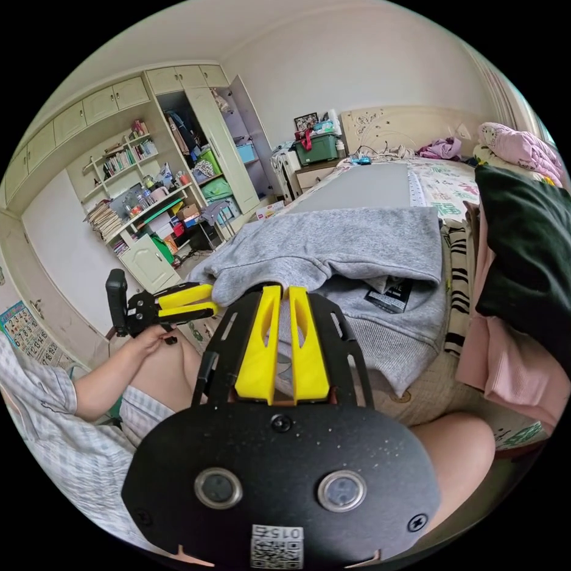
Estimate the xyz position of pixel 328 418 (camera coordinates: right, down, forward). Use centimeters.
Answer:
(1.4, 4.2, 4.4)

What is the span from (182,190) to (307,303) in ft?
8.546

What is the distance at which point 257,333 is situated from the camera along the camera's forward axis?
83mm

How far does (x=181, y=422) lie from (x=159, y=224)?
106.45 inches

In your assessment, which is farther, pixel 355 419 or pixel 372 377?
pixel 372 377

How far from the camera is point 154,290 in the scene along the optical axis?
1794 mm

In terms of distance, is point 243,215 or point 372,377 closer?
point 372,377

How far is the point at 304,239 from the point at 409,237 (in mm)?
210

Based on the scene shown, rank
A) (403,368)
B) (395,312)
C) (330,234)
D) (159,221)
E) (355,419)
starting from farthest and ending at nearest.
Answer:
(159,221), (330,234), (395,312), (403,368), (355,419)

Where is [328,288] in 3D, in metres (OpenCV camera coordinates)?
(0.068, 0.004, 0.268)

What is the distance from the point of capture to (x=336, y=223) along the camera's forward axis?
1.234 feet

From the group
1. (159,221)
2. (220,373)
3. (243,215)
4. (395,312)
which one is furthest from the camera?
(243,215)

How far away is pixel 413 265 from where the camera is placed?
0.673 feet

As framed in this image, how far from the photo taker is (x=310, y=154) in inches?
74.25

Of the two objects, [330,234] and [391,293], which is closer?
[391,293]

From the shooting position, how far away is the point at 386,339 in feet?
0.584

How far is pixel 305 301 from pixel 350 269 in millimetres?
154

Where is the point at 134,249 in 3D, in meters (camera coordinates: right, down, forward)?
(-1.760, -0.443, 1.519)

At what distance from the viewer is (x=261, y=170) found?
2756mm

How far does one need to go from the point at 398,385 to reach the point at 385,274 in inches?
5.68

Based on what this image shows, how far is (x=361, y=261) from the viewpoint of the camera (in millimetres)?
241

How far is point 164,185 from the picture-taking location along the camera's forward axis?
5.921 ft

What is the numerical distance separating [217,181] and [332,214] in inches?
99.85
